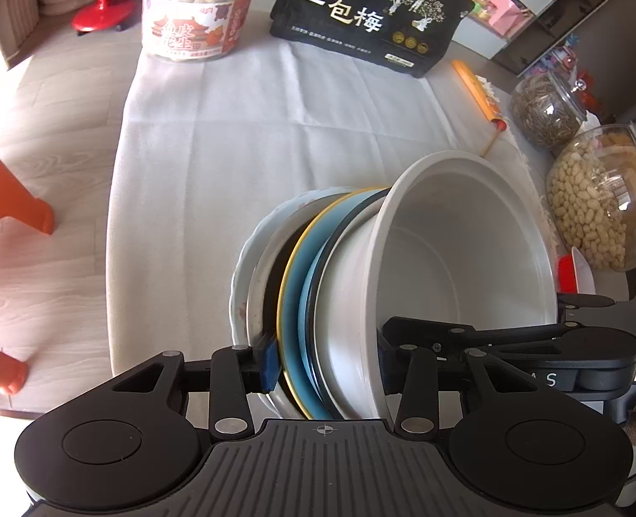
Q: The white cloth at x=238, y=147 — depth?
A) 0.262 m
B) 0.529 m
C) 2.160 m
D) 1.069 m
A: A
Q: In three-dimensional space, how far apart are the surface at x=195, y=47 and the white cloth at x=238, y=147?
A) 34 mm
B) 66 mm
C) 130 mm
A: C
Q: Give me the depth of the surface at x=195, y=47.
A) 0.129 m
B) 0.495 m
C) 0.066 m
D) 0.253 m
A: D
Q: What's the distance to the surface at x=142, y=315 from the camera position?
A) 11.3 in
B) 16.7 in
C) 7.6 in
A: C
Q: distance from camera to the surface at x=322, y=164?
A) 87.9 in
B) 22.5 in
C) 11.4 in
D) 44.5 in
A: C
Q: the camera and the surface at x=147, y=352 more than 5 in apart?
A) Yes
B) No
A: A
